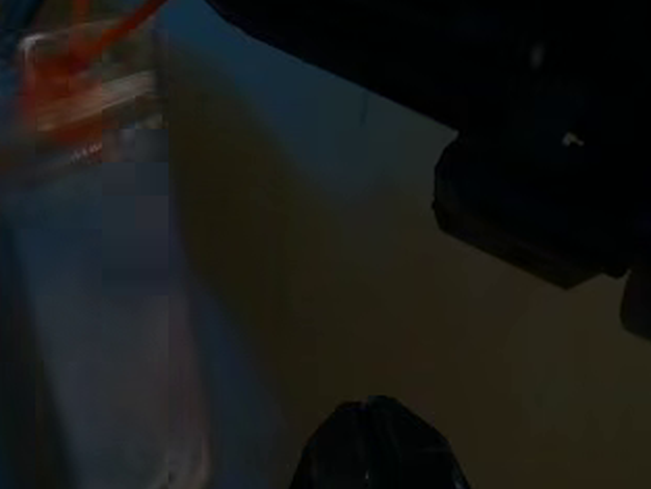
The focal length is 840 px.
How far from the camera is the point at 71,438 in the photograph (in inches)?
7.02

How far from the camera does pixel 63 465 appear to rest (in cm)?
17.7

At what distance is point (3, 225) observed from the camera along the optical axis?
166 mm

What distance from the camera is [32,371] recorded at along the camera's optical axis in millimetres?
171

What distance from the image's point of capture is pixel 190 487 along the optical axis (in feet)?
0.665

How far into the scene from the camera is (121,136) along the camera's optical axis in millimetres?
185

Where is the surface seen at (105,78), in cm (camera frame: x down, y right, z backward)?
(-3.5, -4.7, -18.2)

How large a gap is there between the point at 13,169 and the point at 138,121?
32 mm

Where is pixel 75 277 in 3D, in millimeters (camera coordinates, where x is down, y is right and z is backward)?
(7, -54, -177)

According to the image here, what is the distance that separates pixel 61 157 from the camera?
6.87 inches

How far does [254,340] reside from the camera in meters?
0.215

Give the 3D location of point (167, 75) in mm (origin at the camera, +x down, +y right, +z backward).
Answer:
(-38, -36, -193)

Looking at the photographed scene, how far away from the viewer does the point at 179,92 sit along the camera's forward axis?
19.6 cm
